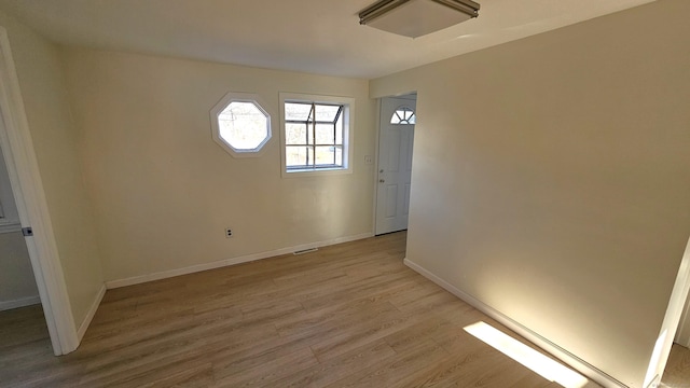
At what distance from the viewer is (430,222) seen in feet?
9.99

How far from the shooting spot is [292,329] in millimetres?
2303

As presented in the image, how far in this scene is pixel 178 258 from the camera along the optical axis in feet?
10.2

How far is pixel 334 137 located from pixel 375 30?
2106 millimetres

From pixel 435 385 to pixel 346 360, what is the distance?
61cm

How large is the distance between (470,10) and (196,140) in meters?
2.73

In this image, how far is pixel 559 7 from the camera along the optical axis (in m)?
1.56

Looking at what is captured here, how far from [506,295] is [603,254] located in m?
0.82

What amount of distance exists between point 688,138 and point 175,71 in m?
3.83

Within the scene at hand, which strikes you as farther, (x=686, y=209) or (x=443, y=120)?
(x=443, y=120)

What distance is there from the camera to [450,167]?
2.76 m

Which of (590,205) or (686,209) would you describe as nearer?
(686,209)

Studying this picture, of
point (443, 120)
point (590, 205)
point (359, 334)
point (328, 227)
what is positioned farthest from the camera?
point (328, 227)

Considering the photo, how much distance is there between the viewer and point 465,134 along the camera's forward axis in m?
2.58

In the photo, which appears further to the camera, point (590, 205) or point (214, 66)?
point (214, 66)

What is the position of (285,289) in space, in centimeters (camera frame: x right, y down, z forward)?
(-63, 100, 289)

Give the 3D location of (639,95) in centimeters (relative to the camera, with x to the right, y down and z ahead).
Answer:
(166, -56, 155)

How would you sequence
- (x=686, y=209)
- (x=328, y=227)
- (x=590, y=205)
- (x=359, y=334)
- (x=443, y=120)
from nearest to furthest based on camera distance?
(x=686, y=209) < (x=590, y=205) < (x=359, y=334) < (x=443, y=120) < (x=328, y=227)

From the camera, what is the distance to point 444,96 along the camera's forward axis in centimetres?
274

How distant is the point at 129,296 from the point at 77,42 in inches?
90.2

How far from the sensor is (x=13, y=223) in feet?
7.88

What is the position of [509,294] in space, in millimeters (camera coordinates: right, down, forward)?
(1394, 855, 2342)

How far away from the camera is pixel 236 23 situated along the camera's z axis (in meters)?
1.86
